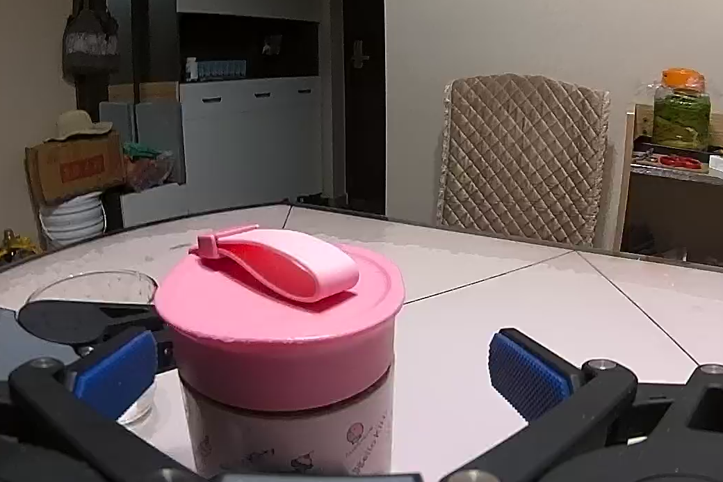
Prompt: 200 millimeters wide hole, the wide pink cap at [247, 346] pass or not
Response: Yes.

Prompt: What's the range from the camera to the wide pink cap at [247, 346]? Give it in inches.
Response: 6.0 inches.

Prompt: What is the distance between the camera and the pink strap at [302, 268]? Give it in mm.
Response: 180 millimeters.

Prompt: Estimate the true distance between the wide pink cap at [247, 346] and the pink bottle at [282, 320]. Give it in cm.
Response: 1.6 centimeters.

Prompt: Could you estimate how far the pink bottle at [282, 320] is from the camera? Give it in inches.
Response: 6.4 inches.

